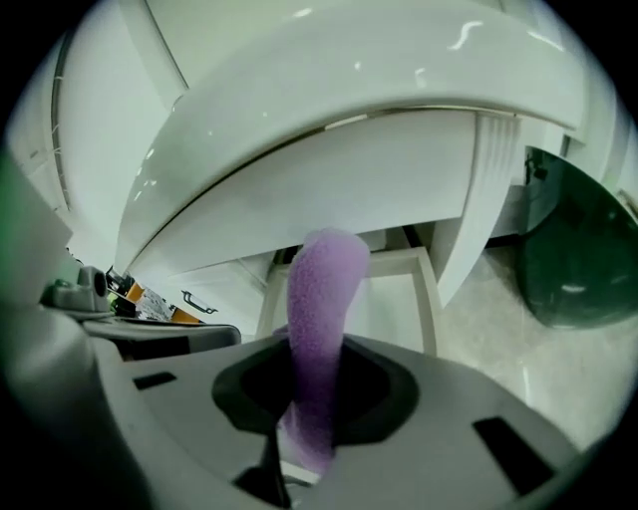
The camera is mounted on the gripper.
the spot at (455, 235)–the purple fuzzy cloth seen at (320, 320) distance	16 centimetres
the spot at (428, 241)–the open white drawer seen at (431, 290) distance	9 centimetres
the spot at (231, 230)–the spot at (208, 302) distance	35 centimetres
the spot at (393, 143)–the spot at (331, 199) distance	6 centimetres
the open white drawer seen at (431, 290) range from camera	16 centimetres
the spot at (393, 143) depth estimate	8 centimetres
